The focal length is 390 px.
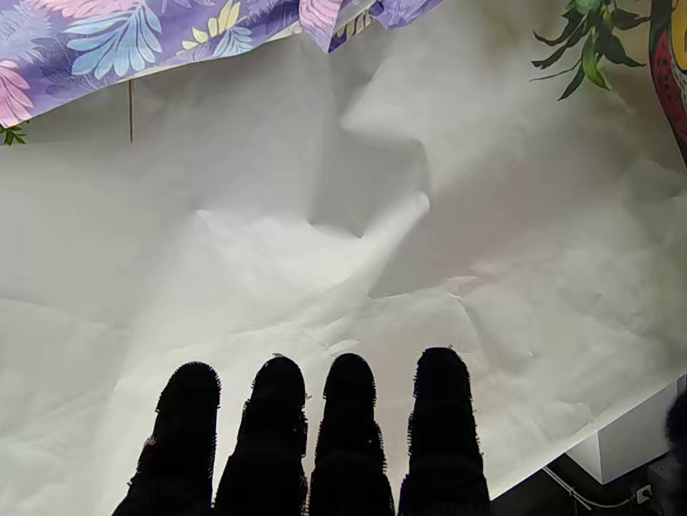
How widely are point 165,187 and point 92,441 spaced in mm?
410

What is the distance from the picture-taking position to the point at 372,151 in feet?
2.667

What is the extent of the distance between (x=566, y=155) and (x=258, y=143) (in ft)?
2.358

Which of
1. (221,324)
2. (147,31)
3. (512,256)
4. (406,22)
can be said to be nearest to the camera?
(147,31)

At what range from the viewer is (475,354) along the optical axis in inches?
34.56

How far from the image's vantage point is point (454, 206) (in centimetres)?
89.3

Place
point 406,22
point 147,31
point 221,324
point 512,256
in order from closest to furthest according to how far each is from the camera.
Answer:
point 147,31, point 406,22, point 221,324, point 512,256

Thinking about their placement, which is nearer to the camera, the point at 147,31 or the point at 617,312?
the point at 147,31

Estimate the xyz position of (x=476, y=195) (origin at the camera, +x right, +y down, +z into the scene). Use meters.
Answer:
(0.303, -0.143, 0.905)

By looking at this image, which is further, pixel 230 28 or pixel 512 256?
pixel 512 256

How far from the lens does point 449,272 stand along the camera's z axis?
878mm

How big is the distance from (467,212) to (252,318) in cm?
53.3

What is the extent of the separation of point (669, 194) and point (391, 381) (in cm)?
80.8

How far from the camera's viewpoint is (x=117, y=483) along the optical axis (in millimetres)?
620

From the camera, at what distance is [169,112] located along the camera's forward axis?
23.00 inches

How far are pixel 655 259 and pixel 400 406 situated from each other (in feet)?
2.409

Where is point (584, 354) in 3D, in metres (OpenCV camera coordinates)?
(0.571, 0.229, 0.935)

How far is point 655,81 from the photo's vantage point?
0.950 m

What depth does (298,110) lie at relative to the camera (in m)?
0.685

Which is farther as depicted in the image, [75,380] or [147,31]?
[75,380]

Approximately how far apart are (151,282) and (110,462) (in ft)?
0.986

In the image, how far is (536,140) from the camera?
91.6 cm

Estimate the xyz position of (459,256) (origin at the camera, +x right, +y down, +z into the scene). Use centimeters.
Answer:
(25.9, -0.4, 88.6)
